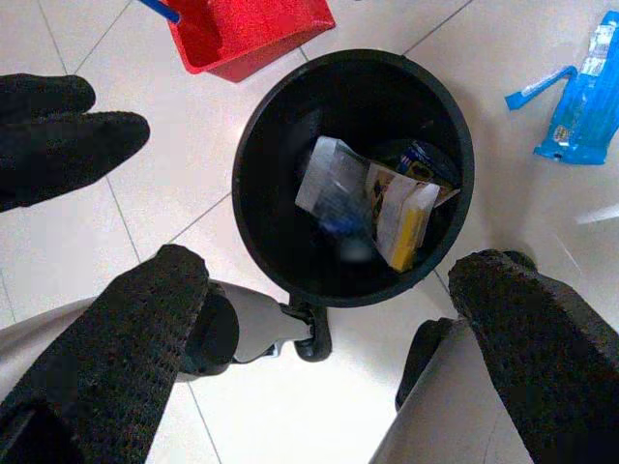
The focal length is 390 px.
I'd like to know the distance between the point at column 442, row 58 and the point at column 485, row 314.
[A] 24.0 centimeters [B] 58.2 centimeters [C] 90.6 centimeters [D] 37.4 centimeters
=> B
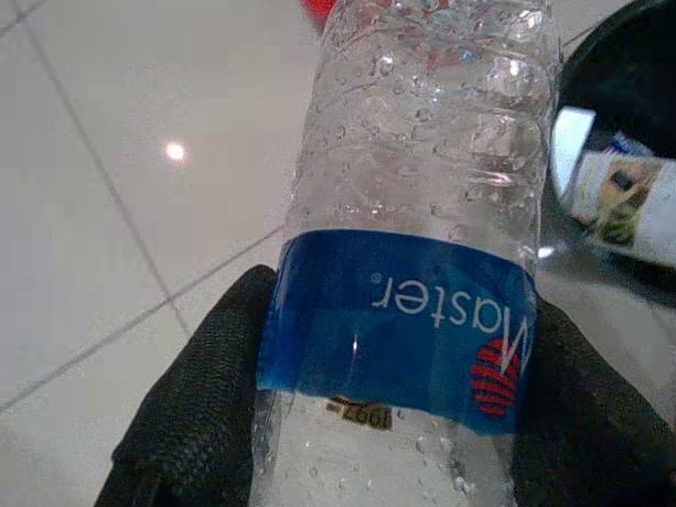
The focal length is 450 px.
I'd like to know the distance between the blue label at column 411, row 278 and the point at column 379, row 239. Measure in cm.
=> 0.8 centimeters
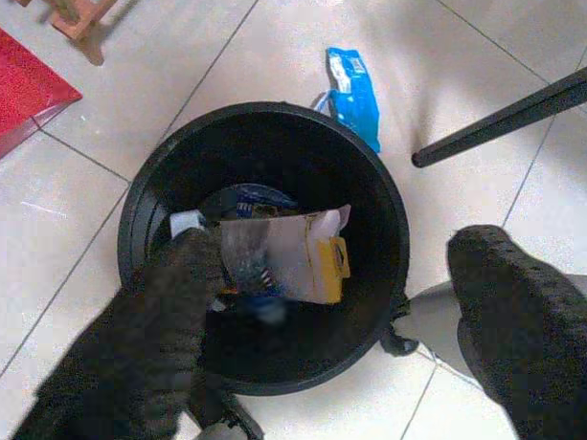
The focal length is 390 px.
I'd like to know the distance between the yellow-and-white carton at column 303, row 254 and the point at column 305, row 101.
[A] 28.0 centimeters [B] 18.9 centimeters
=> A
